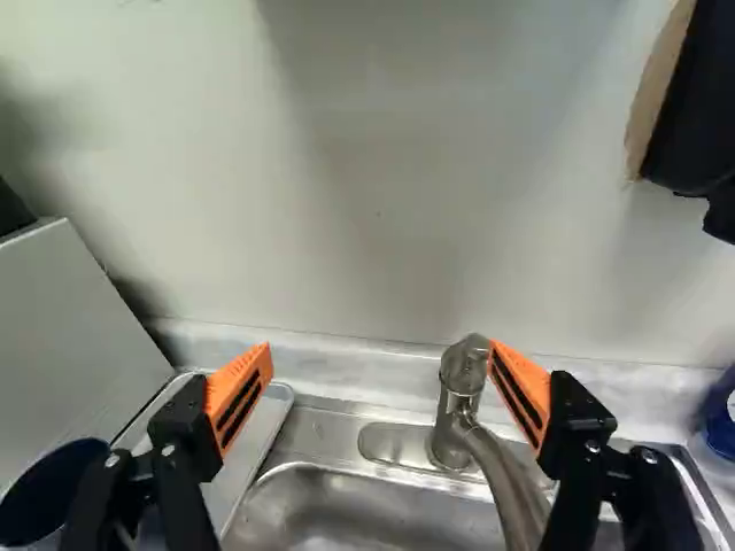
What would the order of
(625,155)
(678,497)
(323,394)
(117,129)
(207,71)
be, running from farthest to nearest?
(323,394) → (117,129) → (207,71) → (625,155) → (678,497)

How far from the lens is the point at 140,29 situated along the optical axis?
0.258 metres

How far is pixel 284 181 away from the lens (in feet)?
1.048

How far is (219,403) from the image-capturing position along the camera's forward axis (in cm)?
12.3

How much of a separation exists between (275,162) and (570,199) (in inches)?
12.37

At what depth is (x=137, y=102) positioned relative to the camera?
30.0cm

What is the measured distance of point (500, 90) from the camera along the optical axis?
0.768 ft

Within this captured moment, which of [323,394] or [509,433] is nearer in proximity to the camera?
[509,433]

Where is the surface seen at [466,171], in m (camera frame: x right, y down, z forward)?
(0.089, -0.115, 0.275)

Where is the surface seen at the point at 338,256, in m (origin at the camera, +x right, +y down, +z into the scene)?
(-0.053, -0.039, 0.363)

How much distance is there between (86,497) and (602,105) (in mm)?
388

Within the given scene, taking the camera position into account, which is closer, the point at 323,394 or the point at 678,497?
the point at 678,497

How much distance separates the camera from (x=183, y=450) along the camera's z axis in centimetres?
10.2

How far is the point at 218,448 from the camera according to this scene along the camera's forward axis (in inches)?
4.74

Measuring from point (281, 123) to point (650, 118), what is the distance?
1.107 feet

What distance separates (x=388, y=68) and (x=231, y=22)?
15.1cm

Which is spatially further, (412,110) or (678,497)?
(412,110)

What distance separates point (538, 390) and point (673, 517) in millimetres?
56

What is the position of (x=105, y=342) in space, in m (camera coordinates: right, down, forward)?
(-0.383, 0.079, 0.376)

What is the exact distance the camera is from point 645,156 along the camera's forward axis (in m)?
0.238

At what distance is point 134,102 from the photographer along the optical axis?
0.300 meters

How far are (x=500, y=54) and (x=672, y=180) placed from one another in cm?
18.1

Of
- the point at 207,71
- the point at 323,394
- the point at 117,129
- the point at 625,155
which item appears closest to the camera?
the point at 625,155
